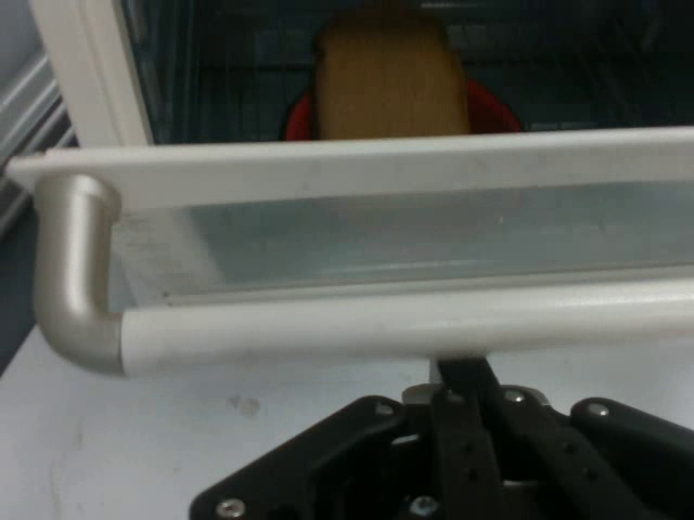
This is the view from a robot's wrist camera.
Q1. What's the distance from my viewpoint to point x=16, y=377, in inches?
A1. 15.8 inches

Q2. How far is point x=320, y=385 located from point x=326, y=389, in inches?
A2. 0.2 inches

Q3. Is distance camera to point x=320, y=385 smaller than 37 inches?
A3. yes

